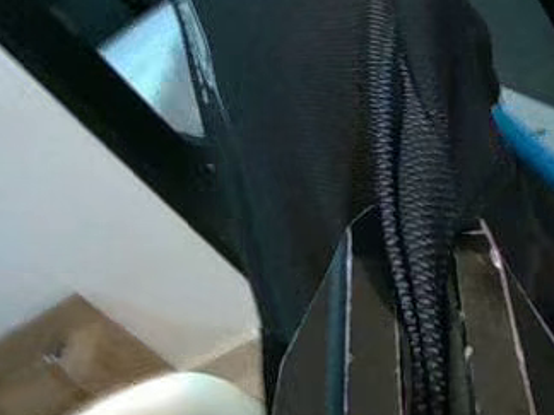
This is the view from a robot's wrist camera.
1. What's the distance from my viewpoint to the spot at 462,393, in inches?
2.8 in
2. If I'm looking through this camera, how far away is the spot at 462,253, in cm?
8.2 cm
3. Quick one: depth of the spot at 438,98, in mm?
93 mm
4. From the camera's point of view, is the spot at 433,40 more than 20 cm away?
no
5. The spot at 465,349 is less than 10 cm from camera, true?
yes
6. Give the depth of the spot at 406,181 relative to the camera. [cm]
8.6 cm
